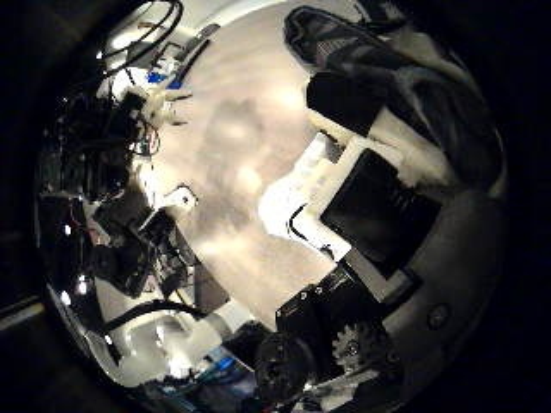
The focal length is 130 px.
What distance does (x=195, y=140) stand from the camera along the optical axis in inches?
13.00

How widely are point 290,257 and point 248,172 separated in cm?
15.7

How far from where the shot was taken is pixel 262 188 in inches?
8.28

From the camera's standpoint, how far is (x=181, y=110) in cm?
41.7

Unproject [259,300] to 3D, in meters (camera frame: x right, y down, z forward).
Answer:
(-0.025, 0.211, 0.241)

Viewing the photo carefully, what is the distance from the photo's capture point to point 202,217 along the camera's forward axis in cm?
32.3

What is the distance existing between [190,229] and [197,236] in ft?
0.164

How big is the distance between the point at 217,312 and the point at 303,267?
14.12 inches

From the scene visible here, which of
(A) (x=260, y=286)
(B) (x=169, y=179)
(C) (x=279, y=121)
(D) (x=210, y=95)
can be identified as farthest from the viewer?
(B) (x=169, y=179)

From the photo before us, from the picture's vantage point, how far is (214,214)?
0.950ft

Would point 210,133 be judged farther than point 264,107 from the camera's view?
Yes

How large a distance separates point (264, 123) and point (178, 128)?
47.9cm

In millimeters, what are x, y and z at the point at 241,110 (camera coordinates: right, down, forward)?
(-58, -185, 224)

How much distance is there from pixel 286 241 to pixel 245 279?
0.147 meters

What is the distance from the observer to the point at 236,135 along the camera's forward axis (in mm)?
235

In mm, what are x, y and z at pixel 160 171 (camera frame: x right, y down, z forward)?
(-618, -180, 581)

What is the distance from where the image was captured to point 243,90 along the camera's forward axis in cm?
22.0

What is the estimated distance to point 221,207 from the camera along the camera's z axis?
10.75 inches

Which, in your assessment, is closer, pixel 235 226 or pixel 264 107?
pixel 264 107

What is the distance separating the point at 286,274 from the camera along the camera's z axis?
0.654ft

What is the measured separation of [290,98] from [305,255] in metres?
0.244

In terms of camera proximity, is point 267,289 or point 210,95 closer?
point 267,289

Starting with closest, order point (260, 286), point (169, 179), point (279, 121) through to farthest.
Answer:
point (279, 121), point (260, 286), point (169, 179)
